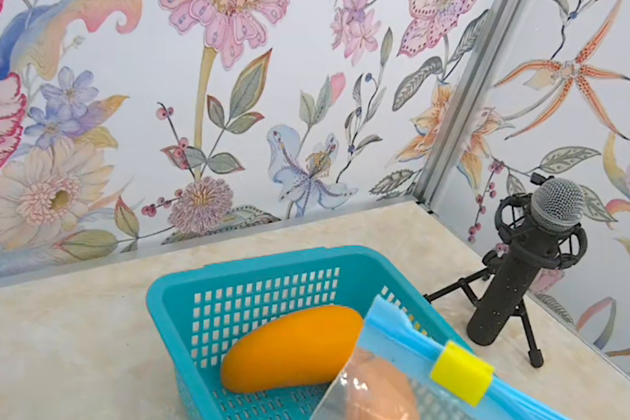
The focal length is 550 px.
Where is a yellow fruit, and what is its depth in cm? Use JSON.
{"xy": [291, 352], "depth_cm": 49.2}
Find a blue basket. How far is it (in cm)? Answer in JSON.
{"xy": [209, 303], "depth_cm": 48.5}
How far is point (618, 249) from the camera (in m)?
0.812
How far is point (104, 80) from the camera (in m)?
0.525
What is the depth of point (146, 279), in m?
0.606
